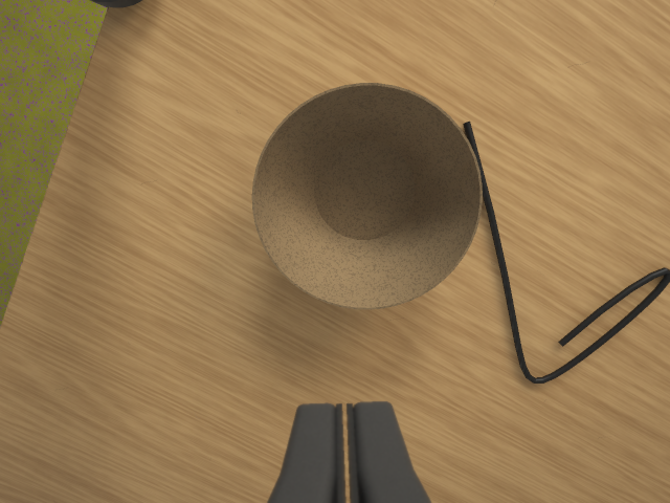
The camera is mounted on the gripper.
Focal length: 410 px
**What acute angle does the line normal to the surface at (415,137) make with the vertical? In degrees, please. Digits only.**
53

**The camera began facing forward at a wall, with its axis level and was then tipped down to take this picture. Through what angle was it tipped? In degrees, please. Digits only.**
71

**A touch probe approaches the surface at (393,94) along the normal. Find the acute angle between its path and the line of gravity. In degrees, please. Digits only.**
63

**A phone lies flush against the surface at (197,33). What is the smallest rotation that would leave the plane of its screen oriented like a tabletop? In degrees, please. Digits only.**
0

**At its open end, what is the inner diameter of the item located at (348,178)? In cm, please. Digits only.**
16.4

